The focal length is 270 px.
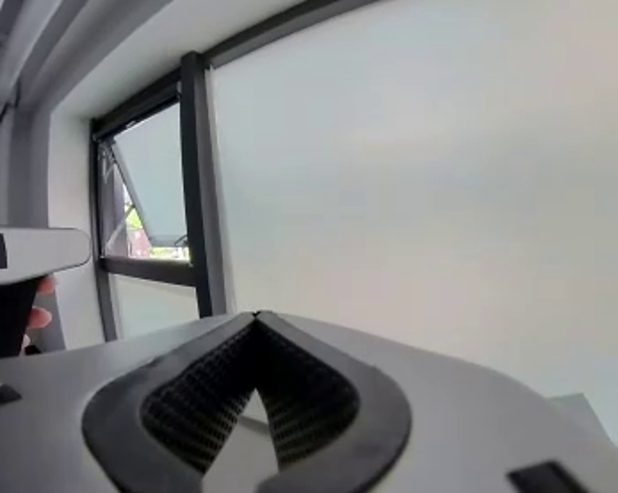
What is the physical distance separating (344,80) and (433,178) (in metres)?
0.388

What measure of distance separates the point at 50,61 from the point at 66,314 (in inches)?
55.20

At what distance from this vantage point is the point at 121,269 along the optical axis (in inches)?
48.32

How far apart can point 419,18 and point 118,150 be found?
1667 millimetres

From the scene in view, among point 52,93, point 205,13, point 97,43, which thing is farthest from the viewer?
point 52,93

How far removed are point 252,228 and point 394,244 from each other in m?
0.472

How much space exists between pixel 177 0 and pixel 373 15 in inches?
24.03

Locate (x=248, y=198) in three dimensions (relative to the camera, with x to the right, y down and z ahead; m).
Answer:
(-0.211, -0.166, 0.916)

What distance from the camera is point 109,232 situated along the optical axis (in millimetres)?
1325

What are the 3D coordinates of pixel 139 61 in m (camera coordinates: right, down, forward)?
(-0.664, -0.722, 0.764)

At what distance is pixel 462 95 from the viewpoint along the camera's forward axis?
615 mm

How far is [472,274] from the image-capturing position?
696 mm

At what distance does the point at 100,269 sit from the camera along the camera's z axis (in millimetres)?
1311

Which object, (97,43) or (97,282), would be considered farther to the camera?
(97,282)

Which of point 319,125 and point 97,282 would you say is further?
point 97,282

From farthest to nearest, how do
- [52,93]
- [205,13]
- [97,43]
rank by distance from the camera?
[52,93], [97,43], [205,13]

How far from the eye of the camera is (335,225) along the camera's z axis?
815mm

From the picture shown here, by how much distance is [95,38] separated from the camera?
27.27 inches

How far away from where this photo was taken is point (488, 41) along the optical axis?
549mm

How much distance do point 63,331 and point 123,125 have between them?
1.195 metres

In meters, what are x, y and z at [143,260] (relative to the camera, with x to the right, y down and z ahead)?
(-0.770, 0.096, 1.134)

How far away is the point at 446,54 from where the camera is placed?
0.601 metres

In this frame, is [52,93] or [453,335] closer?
[453,335]
